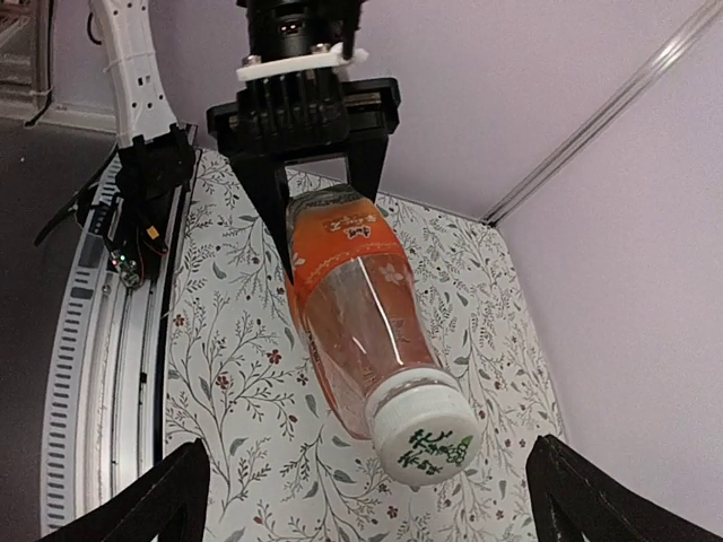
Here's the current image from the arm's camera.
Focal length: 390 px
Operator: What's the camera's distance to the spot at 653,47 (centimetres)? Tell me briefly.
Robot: The camera is separated from the spot at 653,47 by 53.1 cm.
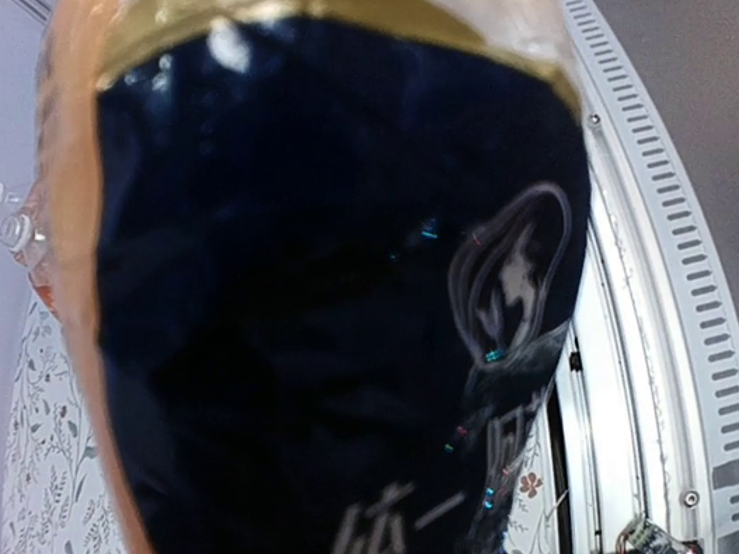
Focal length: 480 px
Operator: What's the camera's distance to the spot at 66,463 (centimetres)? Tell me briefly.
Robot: The camera is separated from the spot at 66,463 by 45.5 cm.
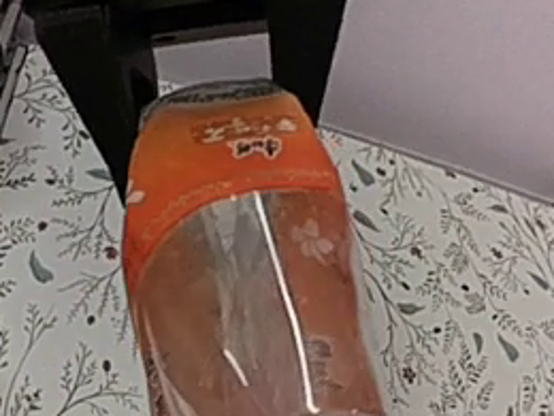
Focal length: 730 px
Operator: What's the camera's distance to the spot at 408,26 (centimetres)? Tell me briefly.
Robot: The camera is separated from the spot at 408,26 by 71.1 cm.
